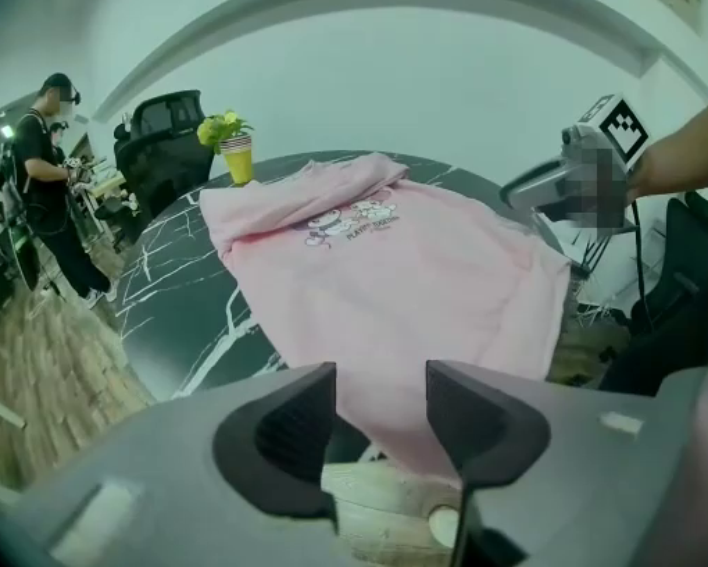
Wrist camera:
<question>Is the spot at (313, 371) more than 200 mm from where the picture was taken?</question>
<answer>no</answer>
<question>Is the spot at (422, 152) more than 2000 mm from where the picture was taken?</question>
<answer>no</answer>
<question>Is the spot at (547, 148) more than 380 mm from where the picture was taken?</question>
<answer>yes</answer>
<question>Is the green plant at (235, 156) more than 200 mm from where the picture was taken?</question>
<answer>yes</answer>
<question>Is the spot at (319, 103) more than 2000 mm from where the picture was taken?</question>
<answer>no</answer>
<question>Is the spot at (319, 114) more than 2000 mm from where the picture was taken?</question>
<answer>no</answer>
